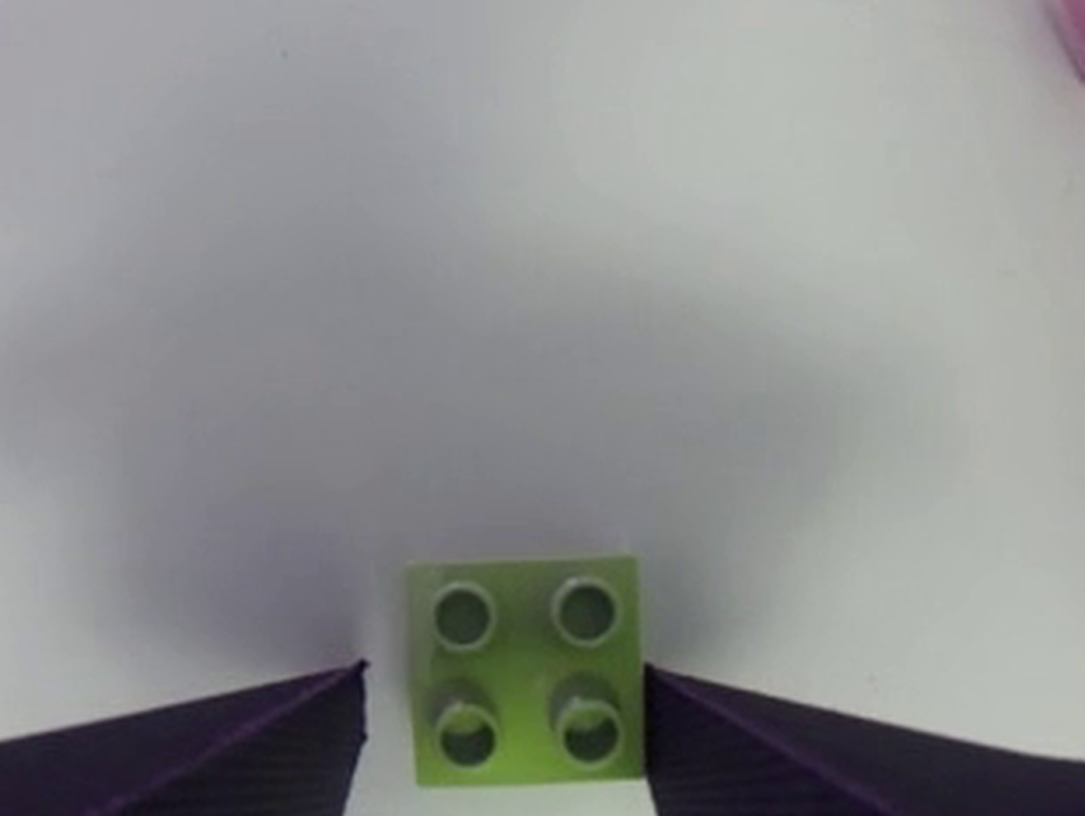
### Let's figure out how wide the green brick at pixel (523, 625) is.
~3.0 centimetres

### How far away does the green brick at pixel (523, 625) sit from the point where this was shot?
~10.4 centimetres

